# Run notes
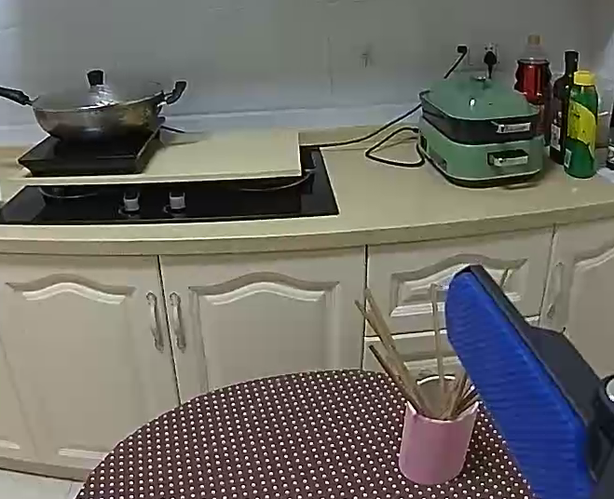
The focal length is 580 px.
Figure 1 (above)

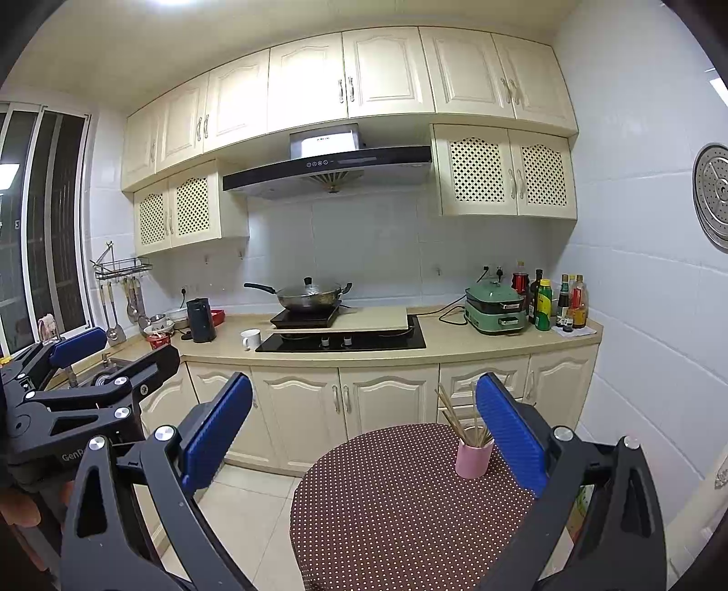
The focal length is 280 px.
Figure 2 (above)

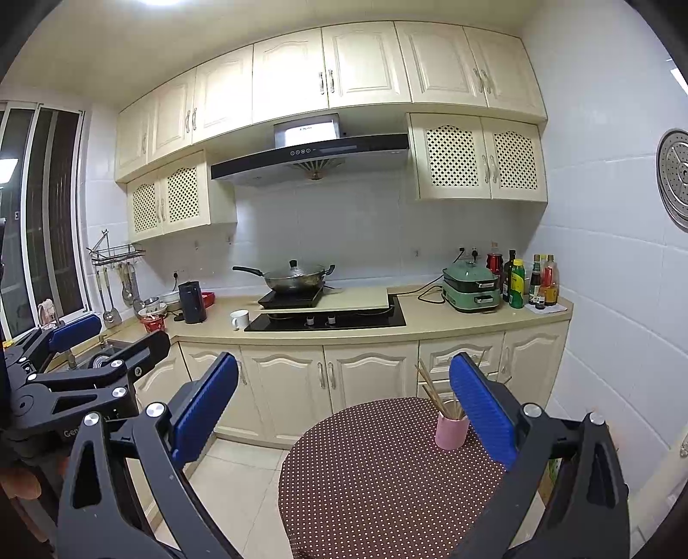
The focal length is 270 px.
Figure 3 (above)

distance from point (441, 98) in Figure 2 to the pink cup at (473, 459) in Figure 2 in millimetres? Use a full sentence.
Between point (441, 98) in Figure 2 and the pink cup at (473, 459) in Figure 2, the distance is 1259 millimeters.

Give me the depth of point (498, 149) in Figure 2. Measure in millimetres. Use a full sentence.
The distance between the lens and point (498, 149) in Figure 2 is 1048 millimeters.

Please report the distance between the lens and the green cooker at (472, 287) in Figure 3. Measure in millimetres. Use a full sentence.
The scene depth at the green cooker at (472, 287) in Figure 3 is 1086 millimeters.

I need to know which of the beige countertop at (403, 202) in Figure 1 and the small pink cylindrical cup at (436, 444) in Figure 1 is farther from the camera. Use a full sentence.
Out of the beige countertop at (403, 202) in Figure 1 and the small pink cylindrical cup at (436, 444) in Figure 1, the one further from the camera is the beige countertop.

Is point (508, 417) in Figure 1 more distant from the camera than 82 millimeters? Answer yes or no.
Yes

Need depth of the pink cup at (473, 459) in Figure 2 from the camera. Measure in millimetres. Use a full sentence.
From where the picture was taken, the pink cup at (473, 459) in Figure 2 is about 498 millimeters away.

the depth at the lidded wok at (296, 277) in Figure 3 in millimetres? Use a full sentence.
The depth of the lidded wok at (296, 277) in Figure 3 is 1235 millimeters.

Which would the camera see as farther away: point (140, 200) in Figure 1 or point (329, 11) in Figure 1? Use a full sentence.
Between point (140, 200) in Figure 1 and point (329, 11) in Figure 1, the object deeper in the scene is point (329, 11) in Figure 1.

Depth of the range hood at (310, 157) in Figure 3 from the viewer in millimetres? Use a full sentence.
In camera coordinates, the range hood at (310, 157) in Figure 3 has a depth of 980 millimeters.

